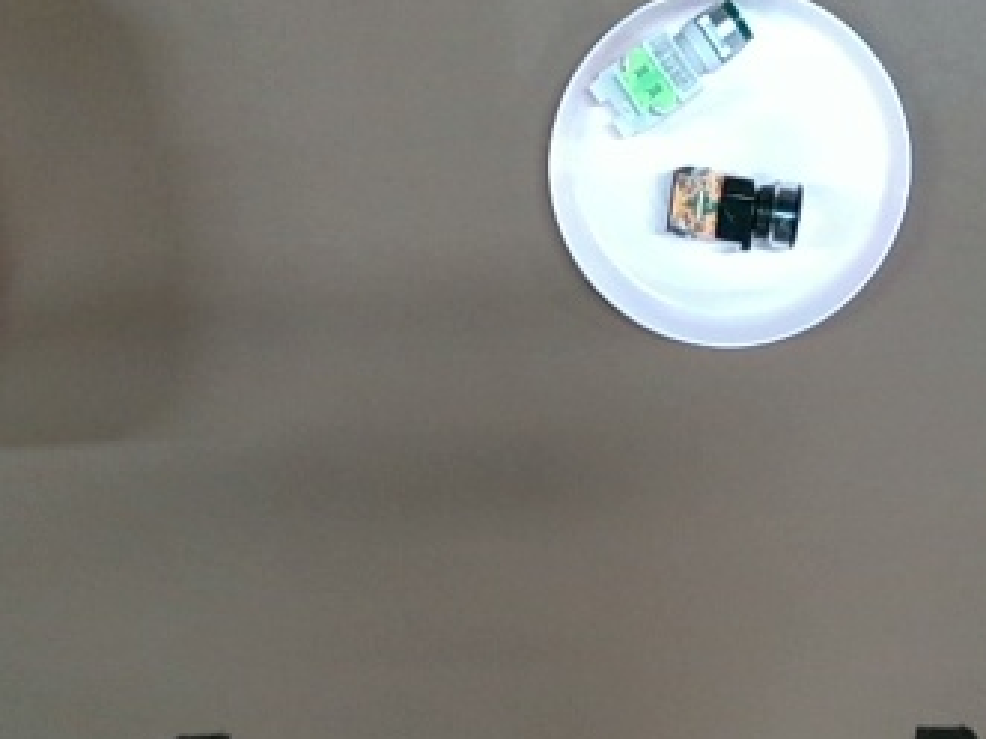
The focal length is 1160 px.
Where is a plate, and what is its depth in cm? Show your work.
Location: (799, 111)
Opposite edges: (568, 84), (888, 244)
Size in the image = sqrt((888 - 568)^2 + (244 - 84)^2) = 358 px
True size ≈ 18.4 cm
Distance from the camera = focal length * true size / size in the image = 1160 * 18.4 / 358 = 59.6 cm
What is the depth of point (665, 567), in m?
0.65
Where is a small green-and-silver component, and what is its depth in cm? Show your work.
Location: (653, 75)
Opposite edges: (610, 109), (743, 20)
Size in the image = sqrt((743 - 610)^2 + (109 - 20)^2) = 160 px
True size ≈ 8.0 cm
Distance from the camera = focal length * true size / size in the image = 1160 * 8.0 / 160 = 58.0 cm
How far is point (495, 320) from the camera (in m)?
0.63
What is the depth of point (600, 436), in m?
0.64
